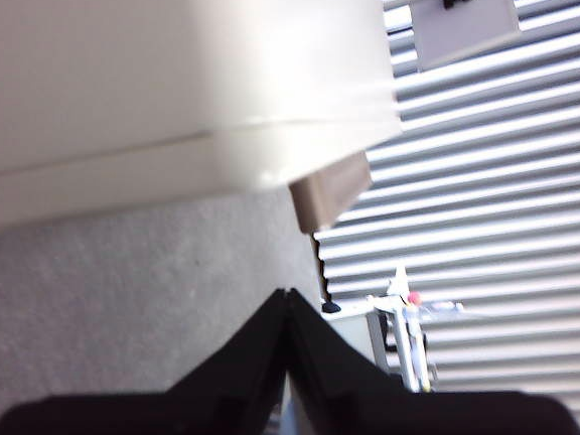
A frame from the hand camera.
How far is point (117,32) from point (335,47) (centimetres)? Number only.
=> 8.9
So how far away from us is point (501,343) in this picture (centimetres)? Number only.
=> 198.3
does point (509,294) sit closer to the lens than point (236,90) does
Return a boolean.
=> False
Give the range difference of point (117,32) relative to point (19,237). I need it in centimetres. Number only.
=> -17.0
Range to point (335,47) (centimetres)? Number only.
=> 16.2
